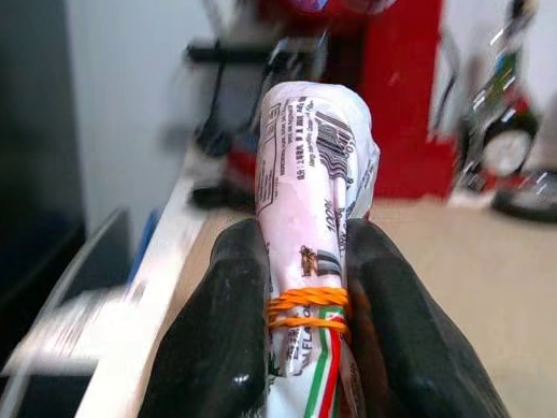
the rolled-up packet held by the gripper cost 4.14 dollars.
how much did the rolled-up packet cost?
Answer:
4.14 dollars
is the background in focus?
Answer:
no, the background is quite blurry while the thing in the gripper is much sharper.
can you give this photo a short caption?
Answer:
gripper holding a rolled-up printed packet
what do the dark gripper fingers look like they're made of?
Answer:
they look like smooth, slightly shiny black rubber or plastic.
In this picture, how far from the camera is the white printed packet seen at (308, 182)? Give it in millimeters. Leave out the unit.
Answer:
90
